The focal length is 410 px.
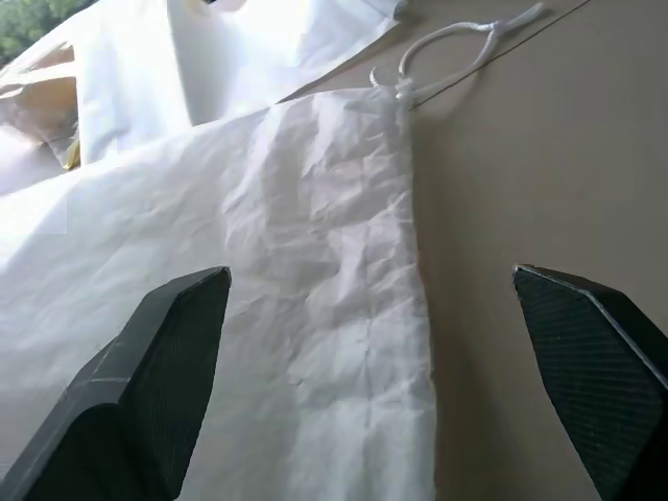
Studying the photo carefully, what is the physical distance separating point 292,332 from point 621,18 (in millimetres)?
199

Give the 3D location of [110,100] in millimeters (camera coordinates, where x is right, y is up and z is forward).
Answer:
(-149, 101, 272)

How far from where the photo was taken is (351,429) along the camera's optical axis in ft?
0.362

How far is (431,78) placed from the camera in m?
0.202

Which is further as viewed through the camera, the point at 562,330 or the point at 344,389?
the point at 344,389

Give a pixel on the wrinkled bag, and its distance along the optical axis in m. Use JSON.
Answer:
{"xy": [304, 262], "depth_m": 0.144}

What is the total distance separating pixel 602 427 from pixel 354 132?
13.0 centimetres

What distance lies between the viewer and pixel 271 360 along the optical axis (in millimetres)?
129

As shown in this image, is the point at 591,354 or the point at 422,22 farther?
the point at 422,22

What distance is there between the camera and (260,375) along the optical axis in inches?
5.02

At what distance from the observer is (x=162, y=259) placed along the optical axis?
0.510 ft

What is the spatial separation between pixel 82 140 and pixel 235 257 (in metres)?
0.185

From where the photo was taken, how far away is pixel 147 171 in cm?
17.7

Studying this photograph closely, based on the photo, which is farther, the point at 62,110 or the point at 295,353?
the point at 62,110

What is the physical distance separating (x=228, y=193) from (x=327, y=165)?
4.2 centimetres

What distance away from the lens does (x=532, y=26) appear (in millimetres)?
201

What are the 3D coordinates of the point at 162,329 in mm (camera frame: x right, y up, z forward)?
(-28, -13, 66)

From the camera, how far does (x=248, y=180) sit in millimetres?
169
